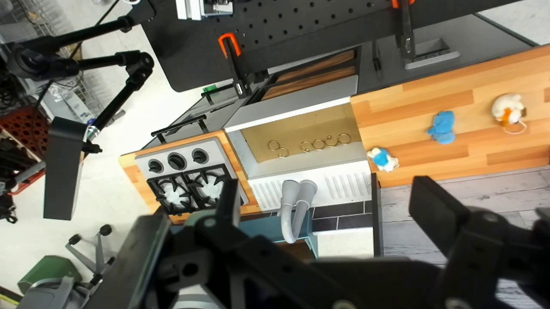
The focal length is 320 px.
(1) Could you estimate how far point x=87, y=262 is from the camera? (in cm) Round it.
Solution: 244 cm.
(2) Compute the depth of the tap seen at x=303, y=205 in camera coordinates. (in cm) Round it.
Solution: 76 cm.
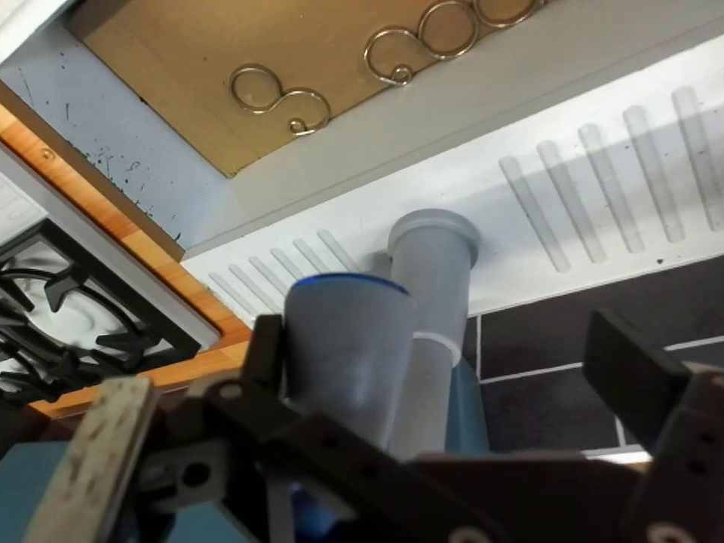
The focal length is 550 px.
(3) Could you estimate how far the stove seen at x=30, y=287 is from the camera? (in cm) Round it.
Solution: 40 cm.
(4) Compute the depth of point x=210, y=115 in camera coordinates. (in cm) Round it.
Solution: 40 cm.
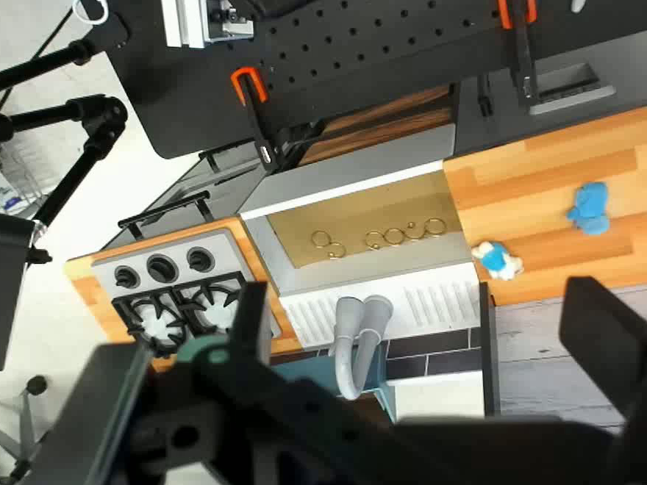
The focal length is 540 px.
(5) Could you estimate how far point x=517, y=131 is from the camera? (in cm) Round it.
Solution: 69 cm.
(6) Compute the depth of the worktop seen at x=521, y=184 in camera coordinates. (in cm) Round it.
Solution: 67 cm.
